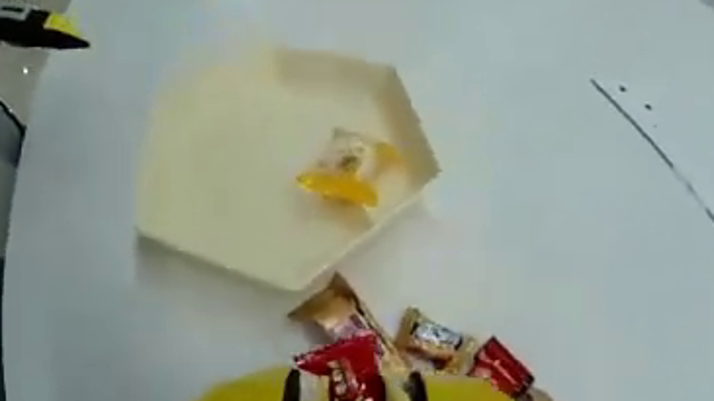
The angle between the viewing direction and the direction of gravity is 35 deg.
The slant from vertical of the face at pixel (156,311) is 90 deg.
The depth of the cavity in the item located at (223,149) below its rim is 3 cm.
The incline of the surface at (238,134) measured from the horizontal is 1 deg.
